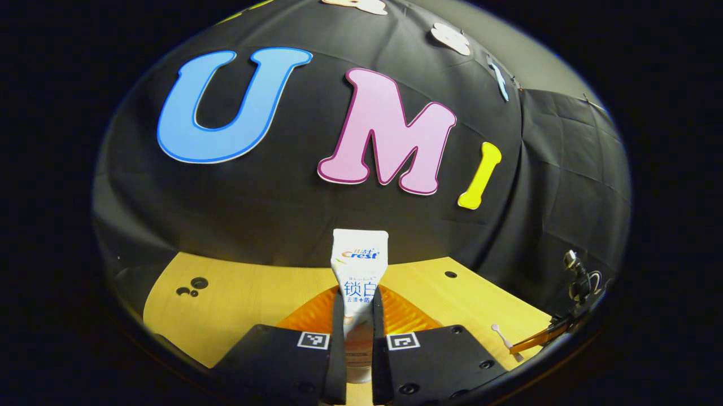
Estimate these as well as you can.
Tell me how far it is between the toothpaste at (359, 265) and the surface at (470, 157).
0.573 metres

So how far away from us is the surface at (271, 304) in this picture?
0.321 metres

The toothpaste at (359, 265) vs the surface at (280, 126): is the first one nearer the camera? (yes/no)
yes

